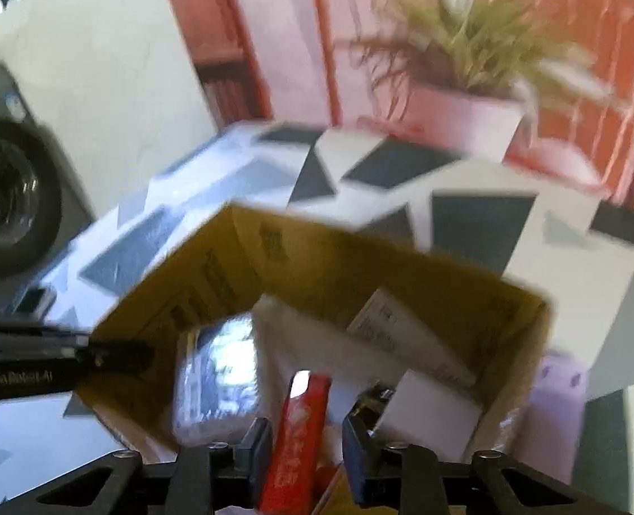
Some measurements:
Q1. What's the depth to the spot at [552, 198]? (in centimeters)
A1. About 39.2 centimeters.

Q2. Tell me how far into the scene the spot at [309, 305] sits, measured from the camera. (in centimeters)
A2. About 28.6 centimeters.

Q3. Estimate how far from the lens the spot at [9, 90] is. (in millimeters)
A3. About 1063 millimeters.

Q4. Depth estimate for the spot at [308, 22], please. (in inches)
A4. About 20.4 inches.

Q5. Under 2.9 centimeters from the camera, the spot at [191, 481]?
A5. No.

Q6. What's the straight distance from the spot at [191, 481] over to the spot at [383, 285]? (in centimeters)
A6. About 17.4 centimeters.

